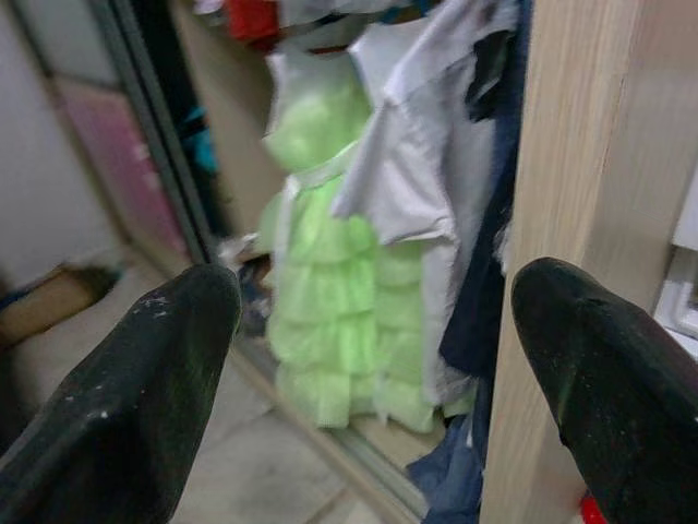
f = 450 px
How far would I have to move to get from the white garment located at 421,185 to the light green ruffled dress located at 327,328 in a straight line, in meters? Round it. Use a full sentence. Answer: The light green ruffled dress located at 327,328 lies at a distance from the white garment located at 421,185 of about 0.35 meters.
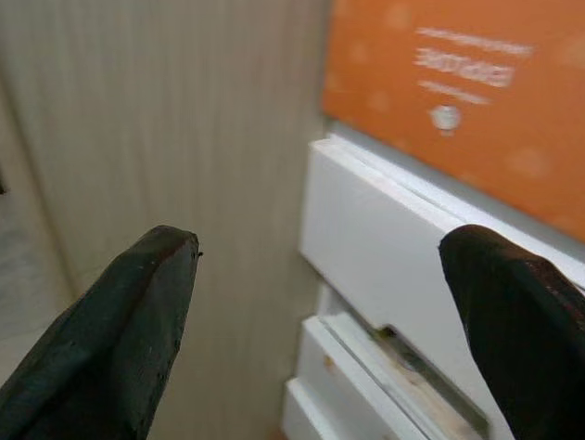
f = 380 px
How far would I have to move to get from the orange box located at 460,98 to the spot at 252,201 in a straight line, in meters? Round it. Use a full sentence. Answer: The spot at 252,201 lies at a distance from the orange box located at 460,98 of about 0.21 meters.
